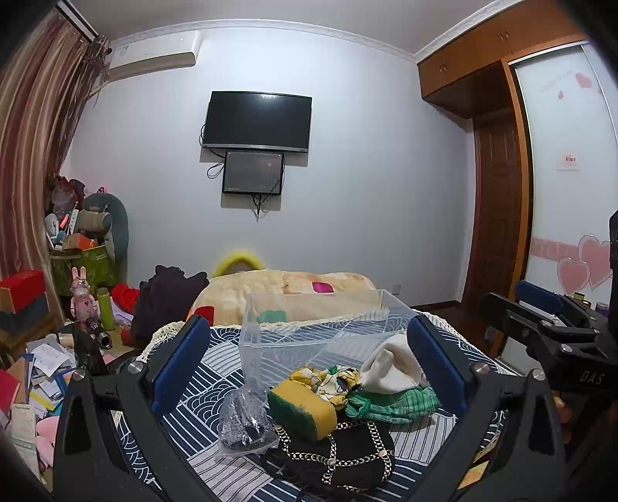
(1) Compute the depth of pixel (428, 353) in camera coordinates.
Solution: 8 centimetres
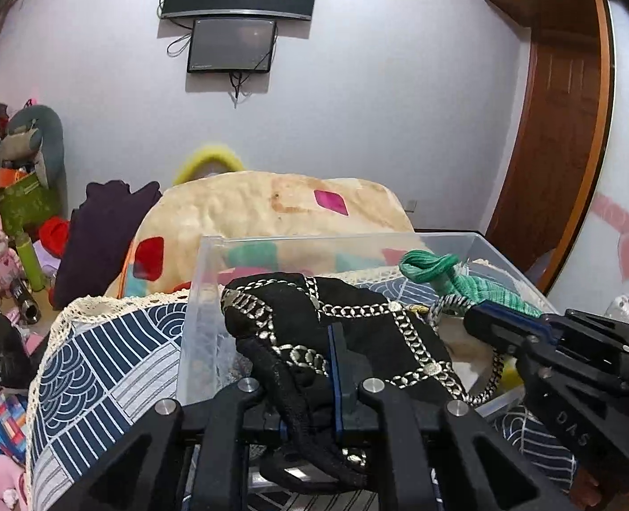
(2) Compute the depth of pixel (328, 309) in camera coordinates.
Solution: 13 centimetres
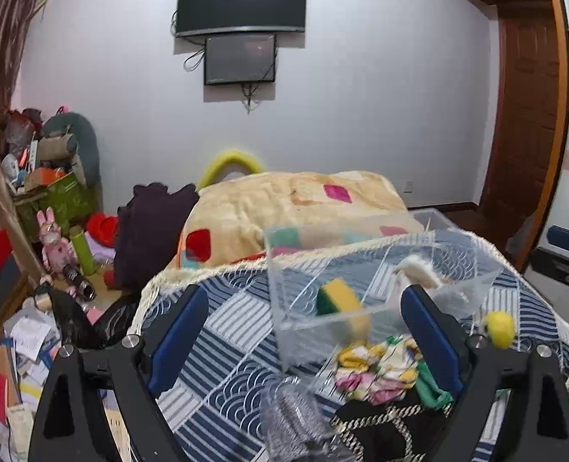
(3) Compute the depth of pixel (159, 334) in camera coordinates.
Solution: 8 centimetres
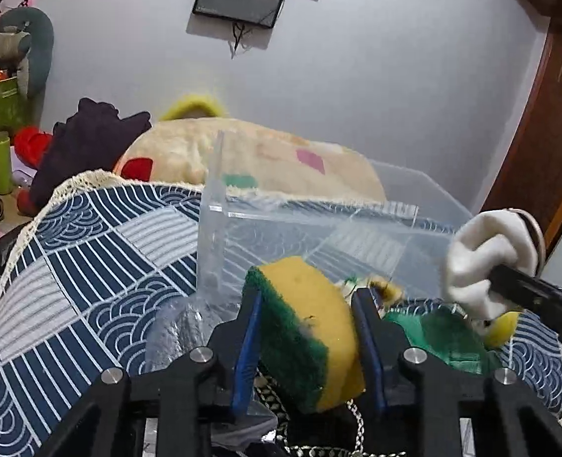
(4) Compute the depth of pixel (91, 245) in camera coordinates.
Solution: 23 centimetres
